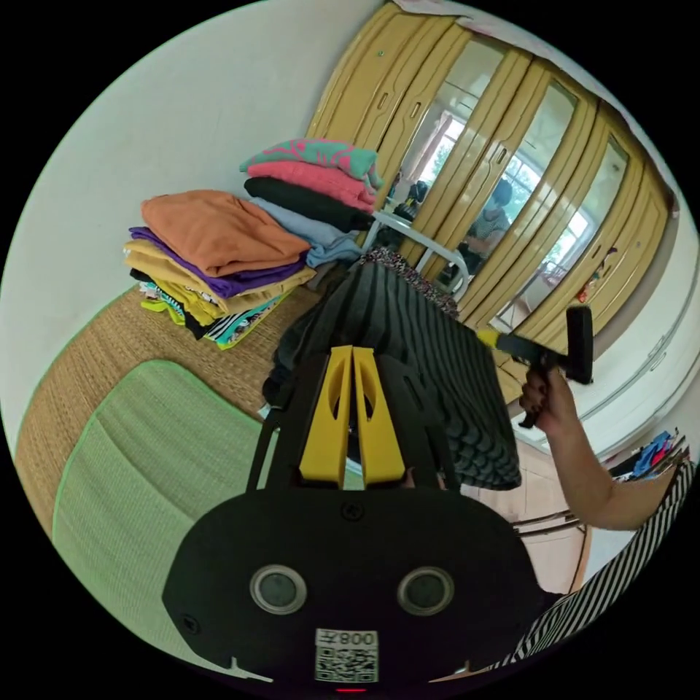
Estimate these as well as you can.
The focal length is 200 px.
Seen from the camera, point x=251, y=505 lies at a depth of 46 mm.
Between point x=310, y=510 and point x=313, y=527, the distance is 5 mm.
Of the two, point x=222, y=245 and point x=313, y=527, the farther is point x=222, y=245.
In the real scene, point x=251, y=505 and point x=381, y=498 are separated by 38 mm, point to point.
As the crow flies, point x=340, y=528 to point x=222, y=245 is 389 mm.
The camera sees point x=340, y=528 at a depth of 43 mm.
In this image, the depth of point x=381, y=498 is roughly 50 mm.
